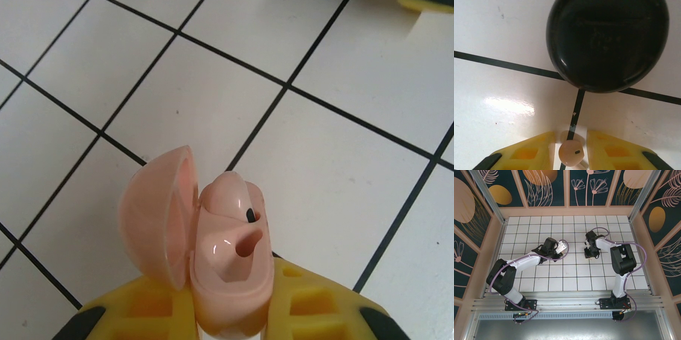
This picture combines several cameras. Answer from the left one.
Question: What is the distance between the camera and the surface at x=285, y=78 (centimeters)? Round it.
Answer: 20cm

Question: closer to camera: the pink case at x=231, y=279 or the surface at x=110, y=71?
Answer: the pink case at x=231, y=279

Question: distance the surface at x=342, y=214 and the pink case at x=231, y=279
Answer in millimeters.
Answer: 123mm

